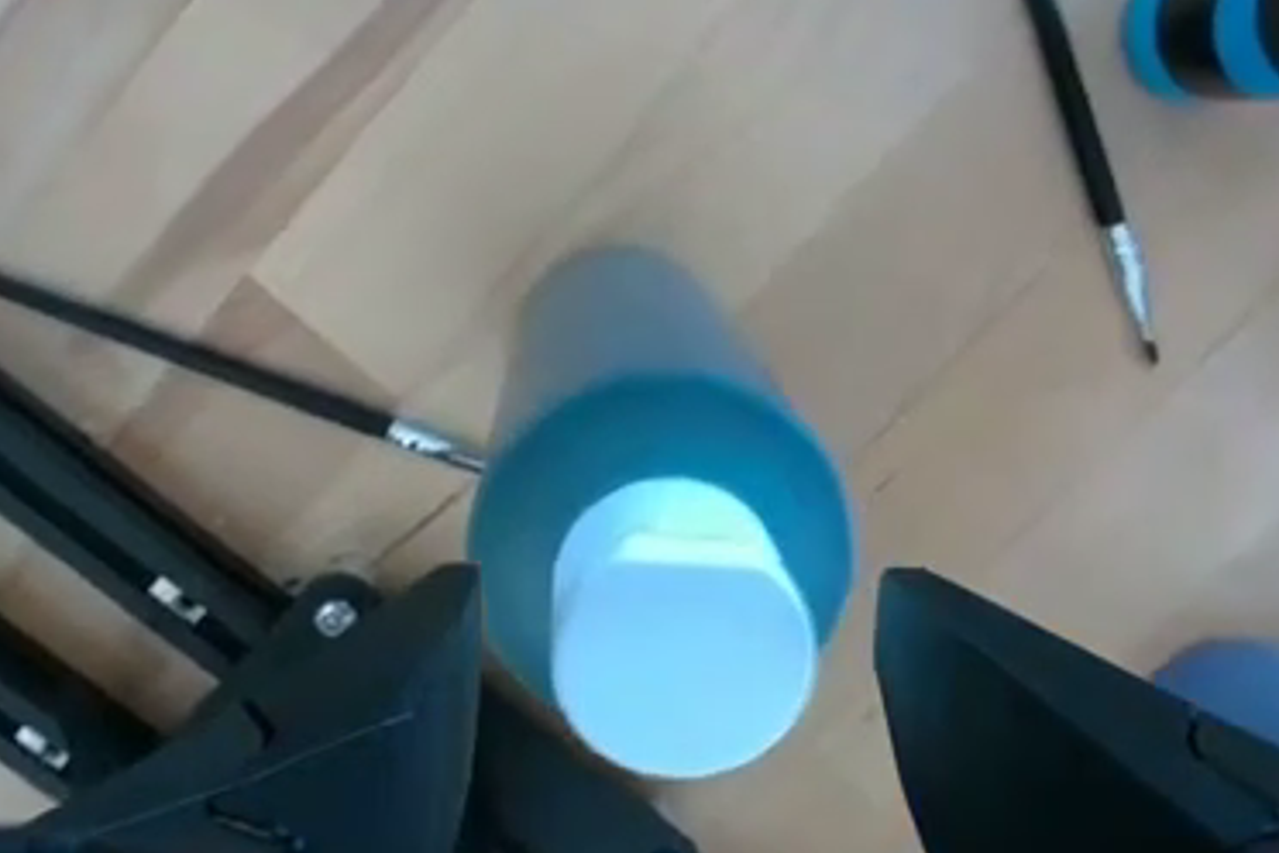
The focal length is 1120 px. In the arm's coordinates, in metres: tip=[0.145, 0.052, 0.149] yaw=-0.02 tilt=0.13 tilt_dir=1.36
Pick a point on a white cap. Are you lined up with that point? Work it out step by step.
White cap: pixel (682, 634)
Where the gripper would land: (675, 608)
Offset right in the picture ≈ 0.001 m
Offset up in the picture ≈ -0.003 m
Picture right, in the arm's axes = (cos(yaw), sin(yaw)) = (cos(-0.02), sin(-0.02)) = (1.000, -0.020)
Picture up, in the arm's axes = (-sin(yaw), cos(yaw)) = (0.020, 1.000)
Move = offset right × picture right + offset up × picture up = 0.001 × (1.000, -0.020) + (-0.003) × (0.020, 1.000) = (0.001, -0.003) m
Goal = tip + move = (0.145, 0.052) + (0.001, -0.003) = (0.146, 0.049) m
Length of the move = √(0.001² + (-0.003)²) = 0.003 m
Lined up (within 0.02 m)? 0.003 < 0.02, so yes
